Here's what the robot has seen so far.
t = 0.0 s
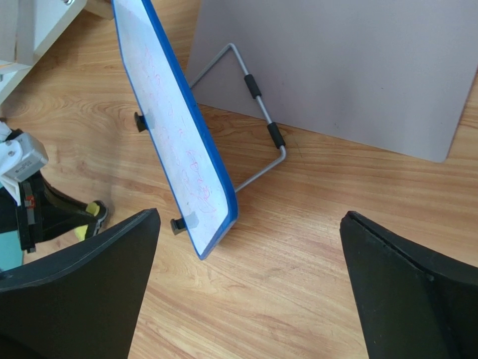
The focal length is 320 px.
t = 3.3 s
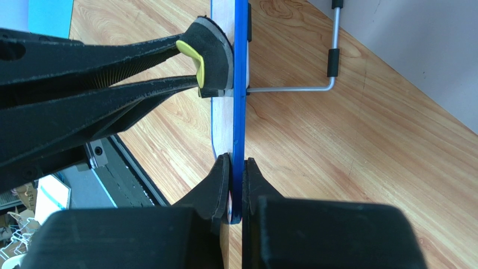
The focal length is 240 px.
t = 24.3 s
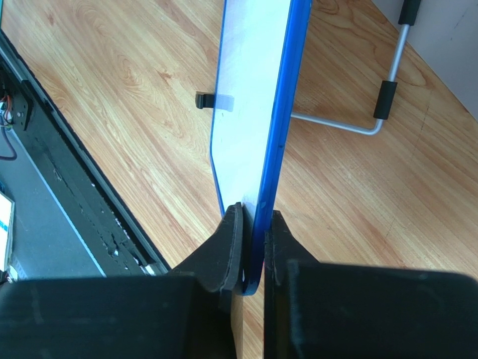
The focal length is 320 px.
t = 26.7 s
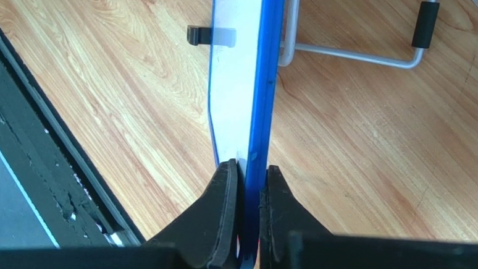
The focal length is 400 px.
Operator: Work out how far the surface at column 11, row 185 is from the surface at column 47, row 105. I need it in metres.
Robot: 0.174 metres
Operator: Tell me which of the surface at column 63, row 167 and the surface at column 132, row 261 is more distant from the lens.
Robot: the surface at column 63, row 167
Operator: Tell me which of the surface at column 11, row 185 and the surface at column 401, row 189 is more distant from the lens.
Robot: the surface at column 11, row 185
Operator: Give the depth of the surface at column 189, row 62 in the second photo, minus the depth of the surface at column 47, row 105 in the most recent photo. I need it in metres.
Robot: -0.140 metres
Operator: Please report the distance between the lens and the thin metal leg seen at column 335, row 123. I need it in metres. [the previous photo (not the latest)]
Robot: 0.256 metres
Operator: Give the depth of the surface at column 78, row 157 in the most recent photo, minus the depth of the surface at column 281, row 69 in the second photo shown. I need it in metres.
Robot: 0.210 metres
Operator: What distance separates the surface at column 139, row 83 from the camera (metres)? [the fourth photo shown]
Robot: 0.395 metres
